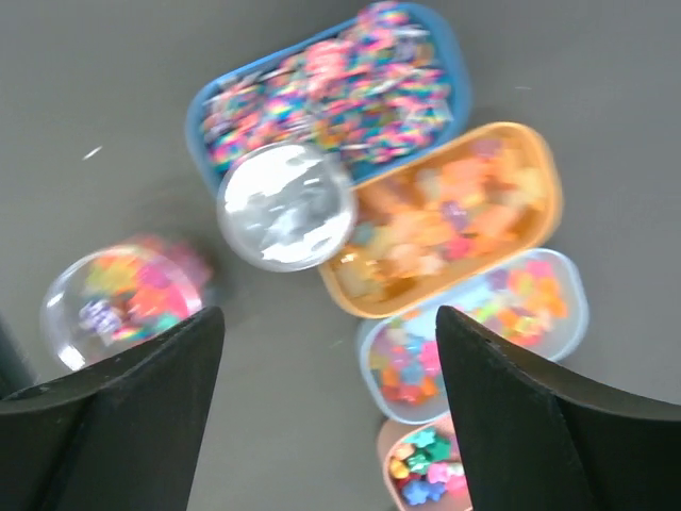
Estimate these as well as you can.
Side to side, the width of the metal lid at pixel [287, 204] is about 9 centimetres.
The camera sees the metal lid at pixel [287, 204] at a depth of 29 centimetres.
Measured point to point, the round lid at pixel [119, 297] and the metal lid at pixel [287, 204] are 13 centimetres apart.
